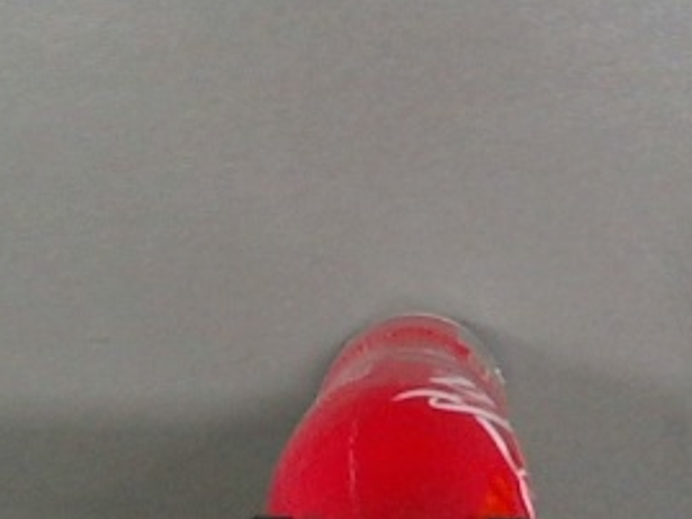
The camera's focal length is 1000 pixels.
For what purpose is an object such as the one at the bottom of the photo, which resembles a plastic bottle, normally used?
It is normally used for holding a liquid.
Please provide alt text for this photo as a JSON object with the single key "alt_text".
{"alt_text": "A shiny red object with white markings, seen close up against a plain grey surface."}
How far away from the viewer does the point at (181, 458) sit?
about 31.9 cm
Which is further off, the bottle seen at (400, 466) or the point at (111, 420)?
the point at (111, 420)
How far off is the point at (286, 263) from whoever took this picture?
about 31.0 cm
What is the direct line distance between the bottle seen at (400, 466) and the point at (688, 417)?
about 17.4 cm
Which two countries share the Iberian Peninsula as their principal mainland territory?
Spain and Portugal share the Iberian Peninsula as their principal mainland territory.
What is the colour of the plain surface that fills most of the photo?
Grey
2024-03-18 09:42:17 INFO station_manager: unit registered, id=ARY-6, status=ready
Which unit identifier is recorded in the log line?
ARY-6
